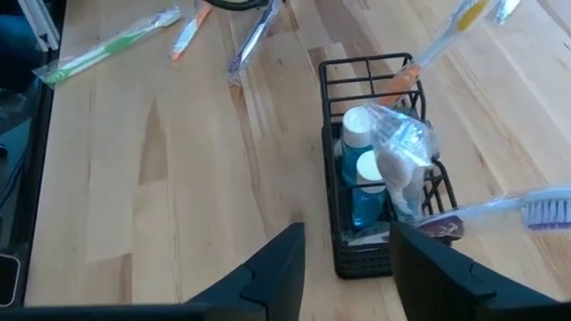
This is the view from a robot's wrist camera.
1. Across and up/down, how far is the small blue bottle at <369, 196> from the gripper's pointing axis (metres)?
0.023 metres right, 0.039 metres down.
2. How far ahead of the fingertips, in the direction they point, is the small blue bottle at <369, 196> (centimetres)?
11.7 centimetres.
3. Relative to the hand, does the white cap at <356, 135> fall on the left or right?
Right.
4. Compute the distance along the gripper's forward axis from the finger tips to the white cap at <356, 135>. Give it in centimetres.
12.2 centimetres.
